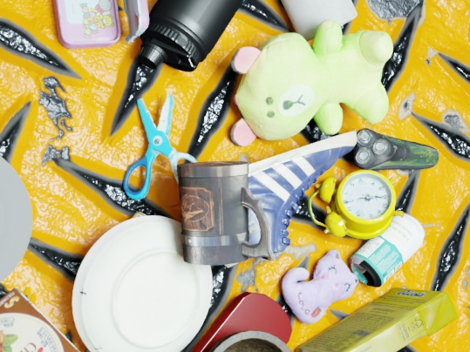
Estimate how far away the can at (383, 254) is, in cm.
105.7
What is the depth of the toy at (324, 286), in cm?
102.7
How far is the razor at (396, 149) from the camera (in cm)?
106.7
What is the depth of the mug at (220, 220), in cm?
88.1
